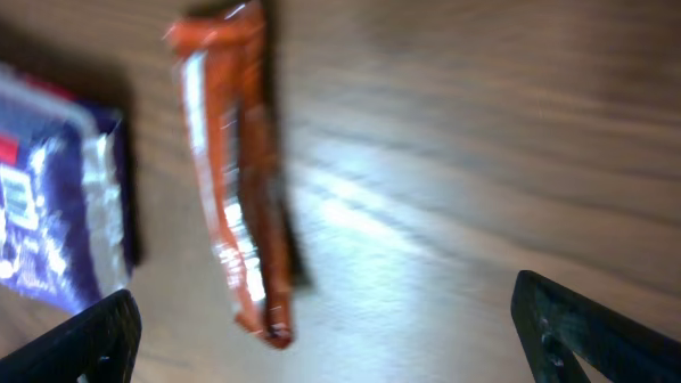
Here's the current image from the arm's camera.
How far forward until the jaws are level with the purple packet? Roughly 8.9 cm
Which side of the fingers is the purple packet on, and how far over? Left: 13.9 cm
